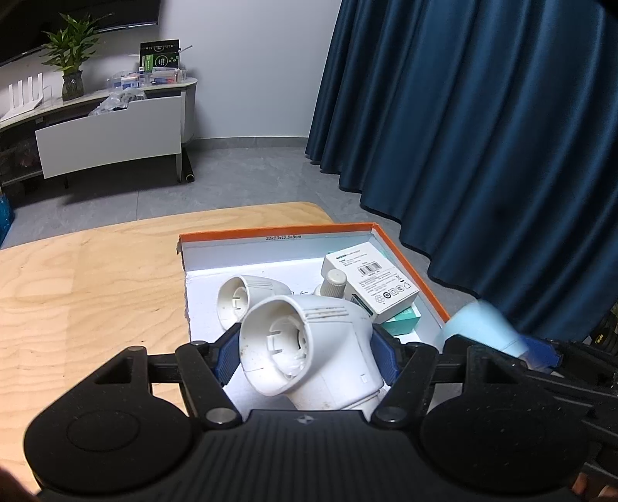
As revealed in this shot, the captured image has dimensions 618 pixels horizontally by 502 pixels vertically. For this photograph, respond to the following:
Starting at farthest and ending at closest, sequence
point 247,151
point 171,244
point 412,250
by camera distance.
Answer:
point 247,151, point 412,250, point 171,244

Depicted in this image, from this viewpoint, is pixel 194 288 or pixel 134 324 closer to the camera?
pixel 134 324

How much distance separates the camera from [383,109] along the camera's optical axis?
3.484 ft

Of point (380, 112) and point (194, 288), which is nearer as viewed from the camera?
point (194, 288)

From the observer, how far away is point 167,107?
2.603ft

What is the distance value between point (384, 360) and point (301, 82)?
5.217 feet

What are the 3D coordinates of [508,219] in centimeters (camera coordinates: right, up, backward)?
(61.5, 13.7, -72.0)

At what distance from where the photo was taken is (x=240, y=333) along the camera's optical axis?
0.12 meters

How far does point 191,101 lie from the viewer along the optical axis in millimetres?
973

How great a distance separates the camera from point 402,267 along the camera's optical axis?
0.960ft

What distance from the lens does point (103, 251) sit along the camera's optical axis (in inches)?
10.80

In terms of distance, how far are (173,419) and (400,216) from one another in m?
1.20

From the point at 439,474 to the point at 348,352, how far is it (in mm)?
71

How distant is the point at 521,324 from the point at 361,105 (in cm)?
106.3

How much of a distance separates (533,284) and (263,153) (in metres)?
1.41

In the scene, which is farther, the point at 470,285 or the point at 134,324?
the point at 470,285

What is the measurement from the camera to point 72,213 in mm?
845

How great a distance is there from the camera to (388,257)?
311 mm

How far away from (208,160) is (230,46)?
600 mm

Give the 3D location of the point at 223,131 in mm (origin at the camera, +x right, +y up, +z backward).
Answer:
(-453, 714, -1386)

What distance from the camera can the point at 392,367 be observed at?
102 mm

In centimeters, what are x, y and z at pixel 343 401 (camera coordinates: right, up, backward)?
(1.4, -5.2, -10.0)

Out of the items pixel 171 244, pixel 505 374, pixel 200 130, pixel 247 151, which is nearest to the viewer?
pixel 505 374
